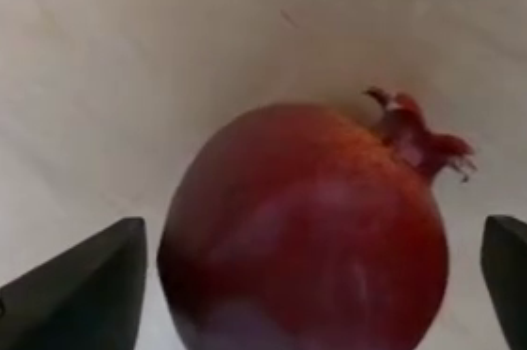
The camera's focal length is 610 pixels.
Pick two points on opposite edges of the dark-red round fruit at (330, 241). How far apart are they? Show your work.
Real size ≈ 4.4 cm
Endpoints: (170, 205), (449, 268)
Size in the image = √((449 − 170)² + (268 − 205)²) = 286 px
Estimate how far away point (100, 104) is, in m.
0.118
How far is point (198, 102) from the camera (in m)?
0.115
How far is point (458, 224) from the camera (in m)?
0.121
